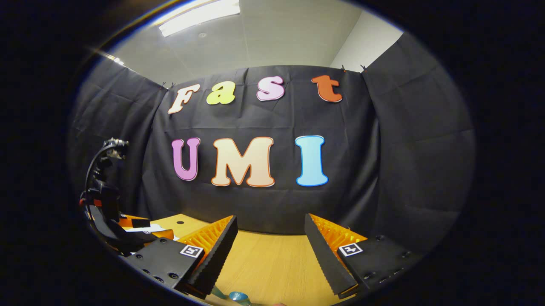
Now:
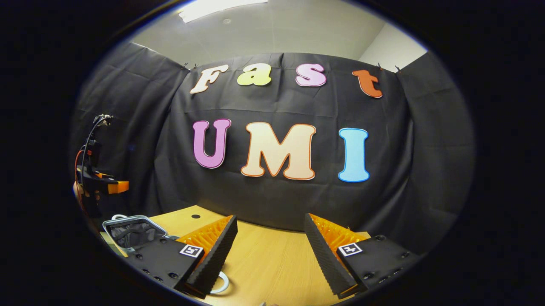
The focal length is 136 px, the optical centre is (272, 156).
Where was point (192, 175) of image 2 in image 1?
[174, 187]
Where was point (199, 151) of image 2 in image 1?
[178, 166]
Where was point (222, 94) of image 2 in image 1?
[194, 114]
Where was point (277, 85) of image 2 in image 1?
[240, 101]
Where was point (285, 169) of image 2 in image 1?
[248, 178]
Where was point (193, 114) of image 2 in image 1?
[171, 133]
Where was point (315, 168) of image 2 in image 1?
[274, 175]
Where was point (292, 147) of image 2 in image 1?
[253, 158]
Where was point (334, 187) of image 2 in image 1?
[294, 192]
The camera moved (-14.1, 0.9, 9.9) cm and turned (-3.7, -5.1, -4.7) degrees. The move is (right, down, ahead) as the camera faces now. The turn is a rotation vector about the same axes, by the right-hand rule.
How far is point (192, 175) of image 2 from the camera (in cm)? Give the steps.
In image 1: (174, 187)
Lens distortion: too large to triangulate
Estimated depth: about 75.8 cm
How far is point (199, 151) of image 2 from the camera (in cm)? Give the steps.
In image 1: (178, 166)
Lens distortion: too large to triangulate
Estimated depth: about 74.0 cm
